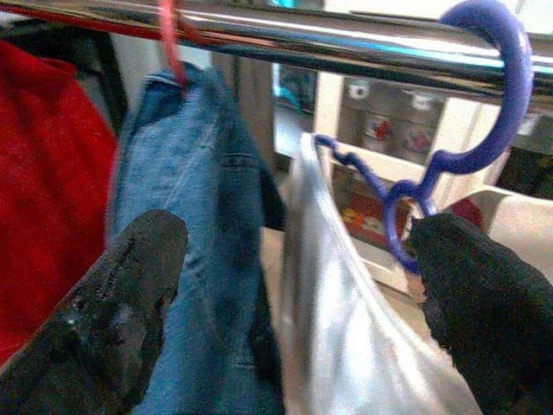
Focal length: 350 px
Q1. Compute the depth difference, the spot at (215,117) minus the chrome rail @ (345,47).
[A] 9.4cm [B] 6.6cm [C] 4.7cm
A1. A

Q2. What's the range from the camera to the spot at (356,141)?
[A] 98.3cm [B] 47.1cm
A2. A

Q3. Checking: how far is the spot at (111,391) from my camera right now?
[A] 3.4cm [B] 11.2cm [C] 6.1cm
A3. C

